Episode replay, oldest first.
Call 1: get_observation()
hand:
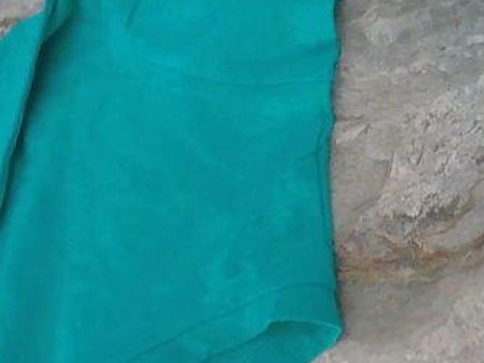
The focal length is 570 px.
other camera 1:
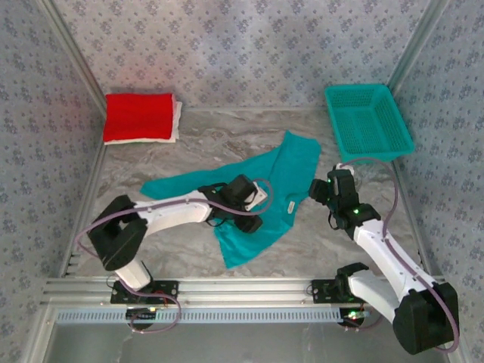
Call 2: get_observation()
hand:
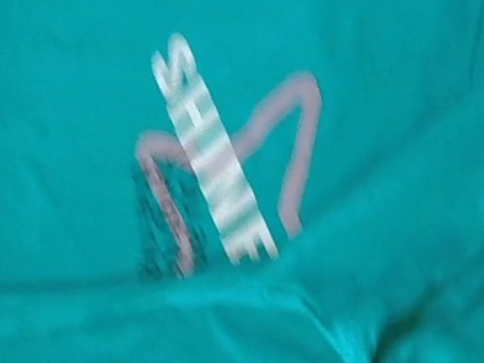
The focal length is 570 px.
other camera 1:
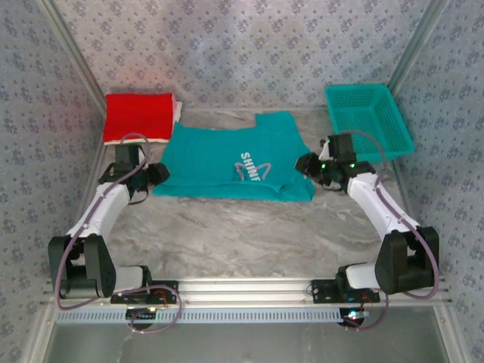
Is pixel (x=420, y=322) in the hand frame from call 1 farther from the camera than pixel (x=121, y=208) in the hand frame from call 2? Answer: no
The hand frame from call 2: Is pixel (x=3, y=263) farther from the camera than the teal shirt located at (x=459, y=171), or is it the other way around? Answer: pixel (x=3, y=263)
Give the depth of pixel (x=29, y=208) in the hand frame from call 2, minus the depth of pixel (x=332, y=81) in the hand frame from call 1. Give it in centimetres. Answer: 18.4
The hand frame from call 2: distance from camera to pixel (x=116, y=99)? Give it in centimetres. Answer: 37.5
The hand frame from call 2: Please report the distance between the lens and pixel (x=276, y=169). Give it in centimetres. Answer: 28.3
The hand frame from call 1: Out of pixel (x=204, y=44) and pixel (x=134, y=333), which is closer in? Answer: pixel (x=134, y=333)
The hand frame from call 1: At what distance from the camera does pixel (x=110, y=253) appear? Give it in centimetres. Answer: 25.9
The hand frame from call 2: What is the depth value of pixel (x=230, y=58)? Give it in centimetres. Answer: 30.8
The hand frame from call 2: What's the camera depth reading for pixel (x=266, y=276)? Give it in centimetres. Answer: 27.7
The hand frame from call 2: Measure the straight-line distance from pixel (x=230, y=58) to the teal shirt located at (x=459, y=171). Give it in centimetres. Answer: 14.3
